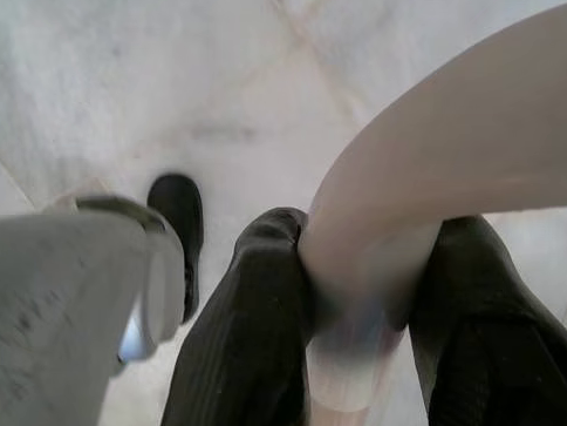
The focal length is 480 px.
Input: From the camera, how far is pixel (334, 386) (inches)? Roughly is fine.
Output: around 4 in
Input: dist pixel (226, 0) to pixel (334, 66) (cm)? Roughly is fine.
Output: around 16 cm
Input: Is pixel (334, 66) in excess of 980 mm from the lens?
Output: no
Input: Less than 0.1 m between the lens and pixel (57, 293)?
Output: no
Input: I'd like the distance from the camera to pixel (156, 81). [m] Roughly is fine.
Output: around 0.60 m
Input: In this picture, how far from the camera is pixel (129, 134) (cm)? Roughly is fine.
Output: around 61 cm
